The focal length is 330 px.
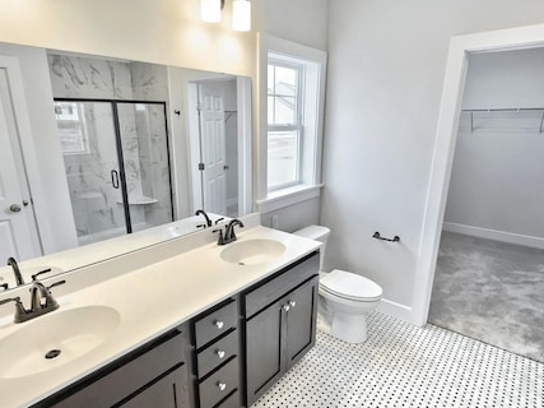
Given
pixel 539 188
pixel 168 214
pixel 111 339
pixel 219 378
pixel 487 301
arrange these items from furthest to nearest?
1. pixel 539 188
2. pixel 487 301
3. pixel 168 214
4. pixel 219 378
5. pixel 111 339

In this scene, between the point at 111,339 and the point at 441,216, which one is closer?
the point at 111,339

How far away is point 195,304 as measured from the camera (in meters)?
1.35

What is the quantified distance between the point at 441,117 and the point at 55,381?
2435 millimetres

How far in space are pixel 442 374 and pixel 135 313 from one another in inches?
77.8

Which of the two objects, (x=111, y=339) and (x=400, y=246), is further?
(x=400, y=246)

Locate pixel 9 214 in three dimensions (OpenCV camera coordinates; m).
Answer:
(-1.01, 0.04, 1.24)

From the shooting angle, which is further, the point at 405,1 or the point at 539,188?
the point at 539,188

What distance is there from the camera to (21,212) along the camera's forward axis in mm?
1265

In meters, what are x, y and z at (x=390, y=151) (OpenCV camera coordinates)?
(0.89, -0.39, 2.49)

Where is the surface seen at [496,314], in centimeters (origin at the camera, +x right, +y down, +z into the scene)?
(190, 94, 276)

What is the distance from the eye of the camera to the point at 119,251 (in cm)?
158

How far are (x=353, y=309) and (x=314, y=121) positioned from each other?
1493 mm

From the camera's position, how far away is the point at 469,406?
1858mm

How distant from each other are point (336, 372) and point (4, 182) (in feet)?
6.76

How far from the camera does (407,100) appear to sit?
2.35 meters

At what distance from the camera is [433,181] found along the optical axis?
232cm

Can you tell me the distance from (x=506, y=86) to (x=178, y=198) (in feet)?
13.8

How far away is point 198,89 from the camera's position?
1853 millimetres

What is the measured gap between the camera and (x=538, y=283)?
3283 mm

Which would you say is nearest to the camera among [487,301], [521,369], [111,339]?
[111,339]

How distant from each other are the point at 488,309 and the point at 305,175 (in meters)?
1.98

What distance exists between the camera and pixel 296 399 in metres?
1.89
